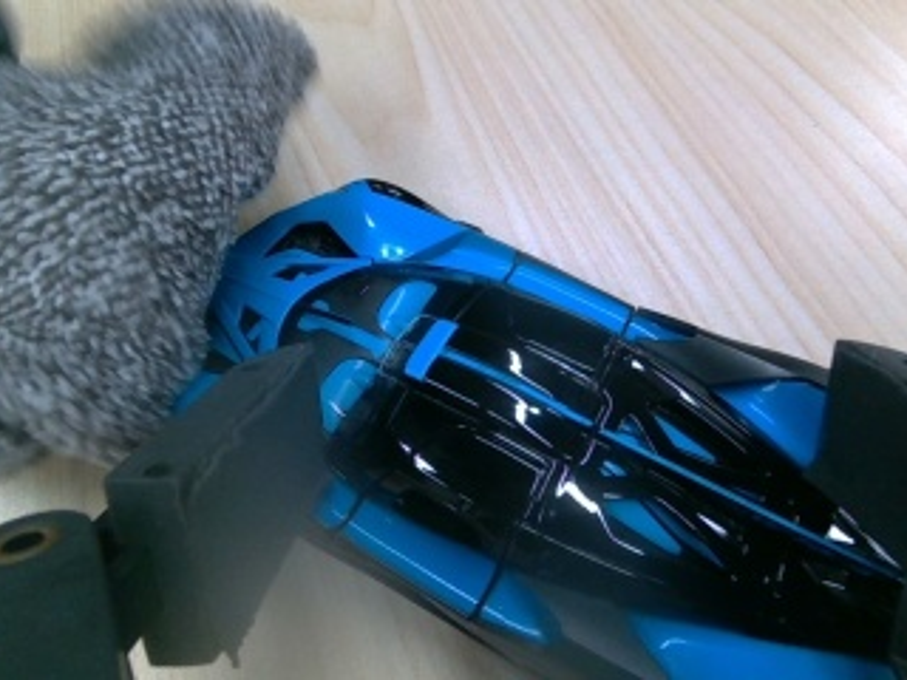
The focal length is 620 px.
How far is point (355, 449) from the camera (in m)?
0.09
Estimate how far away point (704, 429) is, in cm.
9.4
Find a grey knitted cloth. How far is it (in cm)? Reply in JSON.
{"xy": [89, 168], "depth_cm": 9.9}
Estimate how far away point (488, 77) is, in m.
0.18
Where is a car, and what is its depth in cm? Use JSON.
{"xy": [562, 488], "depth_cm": 8.6}
